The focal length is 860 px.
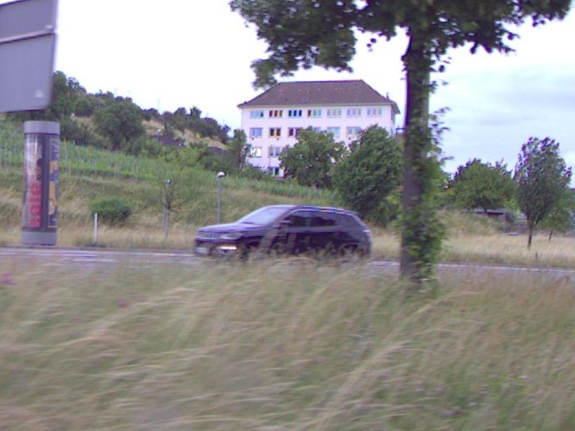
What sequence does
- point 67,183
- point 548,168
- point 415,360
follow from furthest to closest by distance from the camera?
point 67,183, point 548,168, point 415,360

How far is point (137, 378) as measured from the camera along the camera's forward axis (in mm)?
4645

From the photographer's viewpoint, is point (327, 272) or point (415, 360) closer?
point (415, 360)

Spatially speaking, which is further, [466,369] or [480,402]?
[466,369]

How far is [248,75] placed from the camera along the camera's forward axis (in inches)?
441

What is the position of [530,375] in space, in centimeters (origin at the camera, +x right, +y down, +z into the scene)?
(186, 123, 746)

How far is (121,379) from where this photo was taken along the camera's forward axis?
15.9 feet

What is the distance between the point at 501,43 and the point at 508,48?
0.09 m

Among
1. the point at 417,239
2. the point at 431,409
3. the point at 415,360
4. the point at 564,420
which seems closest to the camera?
the point at 431,409

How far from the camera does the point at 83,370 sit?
4.50 metres

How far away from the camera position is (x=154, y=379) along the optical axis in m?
4.59

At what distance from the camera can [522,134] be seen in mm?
60303

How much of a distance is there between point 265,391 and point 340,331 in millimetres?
2319

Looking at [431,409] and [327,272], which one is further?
[327,272]

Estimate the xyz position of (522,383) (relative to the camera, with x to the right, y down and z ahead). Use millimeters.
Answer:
(1743, 1247, 7206)

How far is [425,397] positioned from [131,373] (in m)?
2.25

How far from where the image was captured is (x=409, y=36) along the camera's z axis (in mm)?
10338

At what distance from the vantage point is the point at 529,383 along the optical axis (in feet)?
23.1

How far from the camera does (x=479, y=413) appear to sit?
19.4 ft

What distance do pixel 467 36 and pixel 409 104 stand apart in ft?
3.36

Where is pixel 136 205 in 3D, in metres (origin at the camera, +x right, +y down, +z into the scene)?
(-11.86, -0.85, 66.88)

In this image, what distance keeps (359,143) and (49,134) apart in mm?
22716

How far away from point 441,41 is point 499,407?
5216 mm
